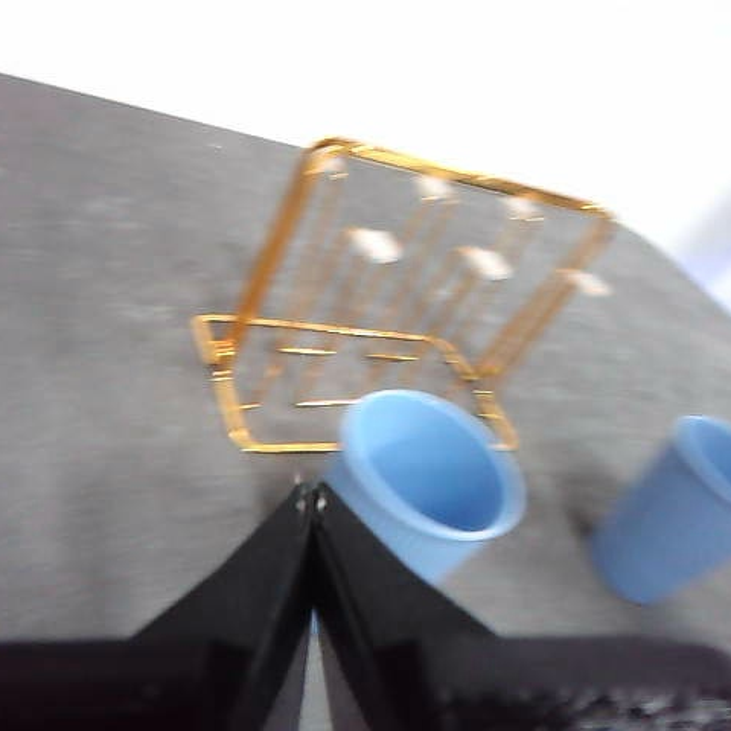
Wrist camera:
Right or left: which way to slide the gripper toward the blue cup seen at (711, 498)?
right
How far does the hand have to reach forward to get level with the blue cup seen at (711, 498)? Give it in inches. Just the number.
8.9
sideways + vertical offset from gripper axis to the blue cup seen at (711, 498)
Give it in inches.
8.9 to the right, 5.3 down
